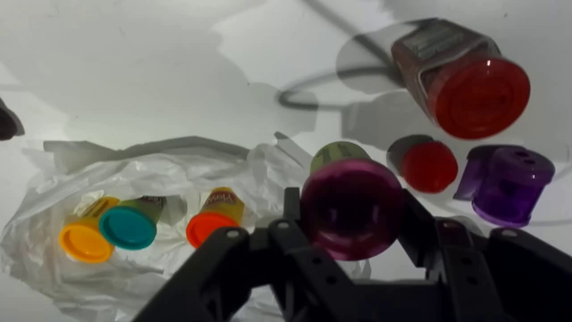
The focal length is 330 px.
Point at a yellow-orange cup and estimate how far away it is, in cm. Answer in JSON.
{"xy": [84, 244], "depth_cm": 32.7}
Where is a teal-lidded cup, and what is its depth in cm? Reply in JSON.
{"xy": [128, 222], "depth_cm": 30.4}
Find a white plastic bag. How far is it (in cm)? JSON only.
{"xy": [100, 292], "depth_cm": 35.4}
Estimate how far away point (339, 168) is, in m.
0.150
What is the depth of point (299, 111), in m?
0.286
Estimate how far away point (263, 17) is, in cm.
24.8
